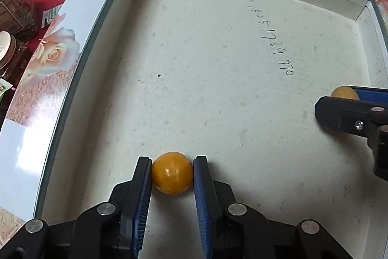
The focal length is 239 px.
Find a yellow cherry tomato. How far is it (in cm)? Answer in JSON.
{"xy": [172, 173], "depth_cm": 11.1}
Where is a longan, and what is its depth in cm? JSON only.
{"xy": [344, 93], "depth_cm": 12.1}
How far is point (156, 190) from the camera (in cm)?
12.7
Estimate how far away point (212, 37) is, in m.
0.161
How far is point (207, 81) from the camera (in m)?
0.149
